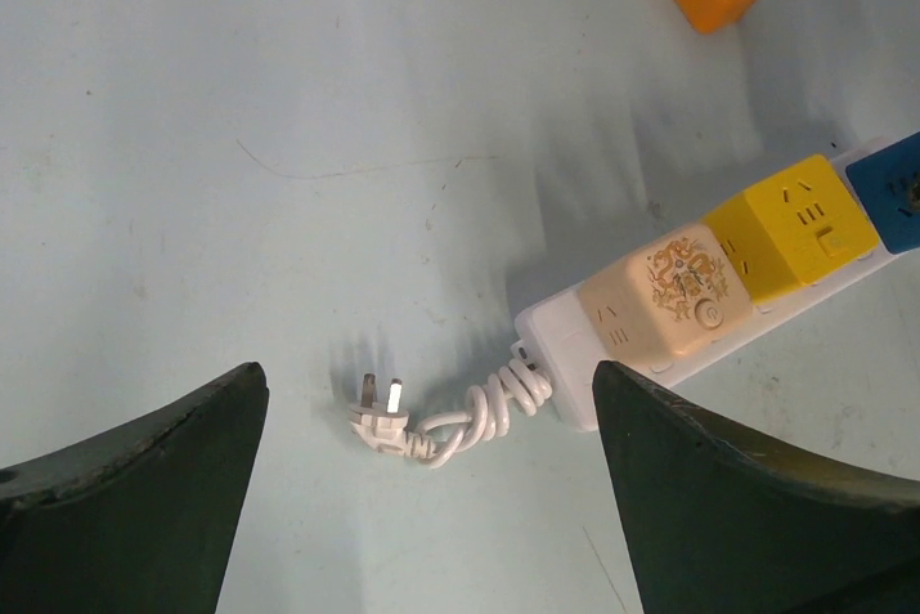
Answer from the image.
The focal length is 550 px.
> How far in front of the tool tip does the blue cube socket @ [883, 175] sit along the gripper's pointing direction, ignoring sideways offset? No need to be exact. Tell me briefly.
Approximately 0.17 m.
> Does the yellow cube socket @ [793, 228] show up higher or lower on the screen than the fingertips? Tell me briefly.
The yellow cube socket @ [793, 228] is higher in the photo.
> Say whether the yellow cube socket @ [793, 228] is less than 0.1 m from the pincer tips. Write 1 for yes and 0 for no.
0
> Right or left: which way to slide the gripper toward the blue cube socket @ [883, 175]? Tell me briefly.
Going by the photo, right.
